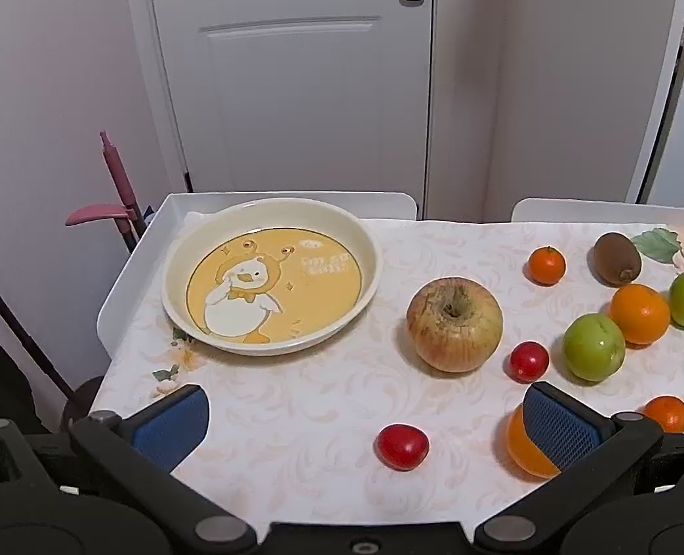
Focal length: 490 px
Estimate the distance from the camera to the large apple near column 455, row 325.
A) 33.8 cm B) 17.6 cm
A)

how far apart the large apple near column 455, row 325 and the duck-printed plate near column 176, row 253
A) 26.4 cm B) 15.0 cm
A)

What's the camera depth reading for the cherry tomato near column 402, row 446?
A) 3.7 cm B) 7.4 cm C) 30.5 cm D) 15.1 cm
C)

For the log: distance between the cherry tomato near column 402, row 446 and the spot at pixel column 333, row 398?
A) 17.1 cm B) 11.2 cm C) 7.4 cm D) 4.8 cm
C)

